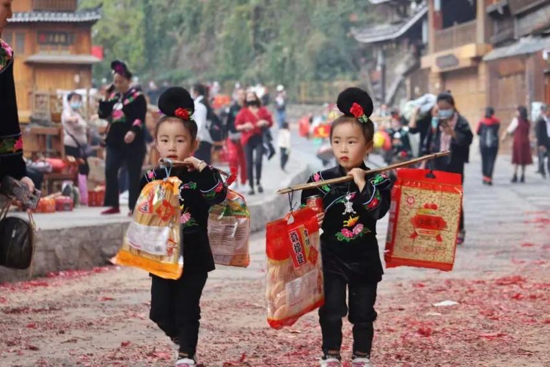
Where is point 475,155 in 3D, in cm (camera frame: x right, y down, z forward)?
(694, -99, 3766)

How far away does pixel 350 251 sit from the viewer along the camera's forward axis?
5.40 m

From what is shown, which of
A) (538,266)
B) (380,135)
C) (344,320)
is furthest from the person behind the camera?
(380,135)

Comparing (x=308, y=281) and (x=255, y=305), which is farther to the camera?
(x=255, y=305)

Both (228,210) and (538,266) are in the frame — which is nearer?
(228,210)

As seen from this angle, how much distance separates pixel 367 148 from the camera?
5.49m

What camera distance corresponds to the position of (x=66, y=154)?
53.6ft

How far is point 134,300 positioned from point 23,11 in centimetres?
4144

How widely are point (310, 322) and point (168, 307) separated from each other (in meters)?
2.11

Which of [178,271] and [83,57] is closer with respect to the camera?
[178,271]

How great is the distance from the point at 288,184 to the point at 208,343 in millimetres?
14550

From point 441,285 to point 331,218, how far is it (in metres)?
3.96

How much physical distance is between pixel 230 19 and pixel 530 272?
57.7 metres

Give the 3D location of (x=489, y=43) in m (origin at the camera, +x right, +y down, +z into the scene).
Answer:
(7.61, -4.98, 38.56)

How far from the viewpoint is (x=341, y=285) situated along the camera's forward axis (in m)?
5.44

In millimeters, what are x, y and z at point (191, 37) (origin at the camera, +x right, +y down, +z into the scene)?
(-5391, -9439, 70438)

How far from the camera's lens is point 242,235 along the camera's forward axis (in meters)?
5.80

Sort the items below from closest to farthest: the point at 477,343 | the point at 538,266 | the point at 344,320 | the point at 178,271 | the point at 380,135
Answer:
the point at 178,271 < the point at 477,343 < the point at 344,320 < the point at 538,266 < the point at 380,135

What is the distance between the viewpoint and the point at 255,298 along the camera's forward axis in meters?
8.52

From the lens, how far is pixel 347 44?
63500 mm

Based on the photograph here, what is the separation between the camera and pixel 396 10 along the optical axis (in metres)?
53.9

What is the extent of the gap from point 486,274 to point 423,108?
3.19 metres

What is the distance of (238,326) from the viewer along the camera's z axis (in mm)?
7191
